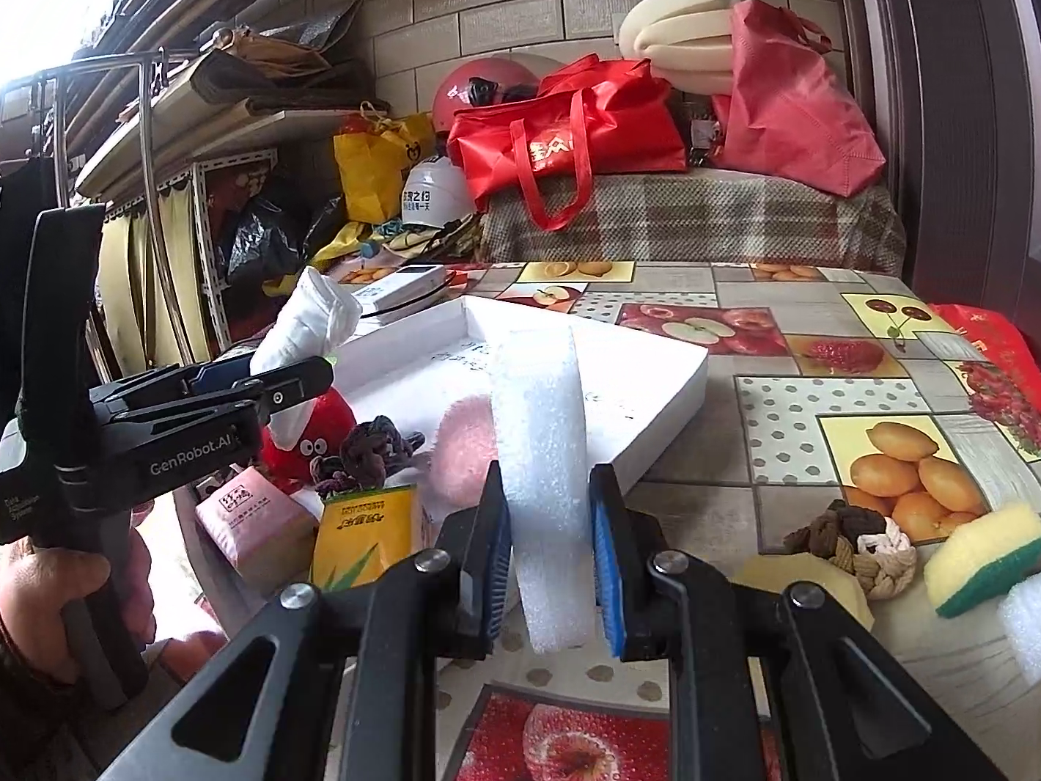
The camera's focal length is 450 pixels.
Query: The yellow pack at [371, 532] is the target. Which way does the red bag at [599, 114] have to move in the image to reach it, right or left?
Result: Left
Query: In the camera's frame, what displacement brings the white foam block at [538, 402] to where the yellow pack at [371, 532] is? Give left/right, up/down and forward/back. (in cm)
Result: Left by 7.5 cm; down by 6.6 cm; forward by 7.6 cm
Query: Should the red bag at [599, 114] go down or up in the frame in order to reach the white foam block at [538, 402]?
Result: Down
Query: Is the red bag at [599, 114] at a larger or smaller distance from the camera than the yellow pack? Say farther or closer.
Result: Farther
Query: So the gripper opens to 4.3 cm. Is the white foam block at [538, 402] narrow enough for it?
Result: Yep
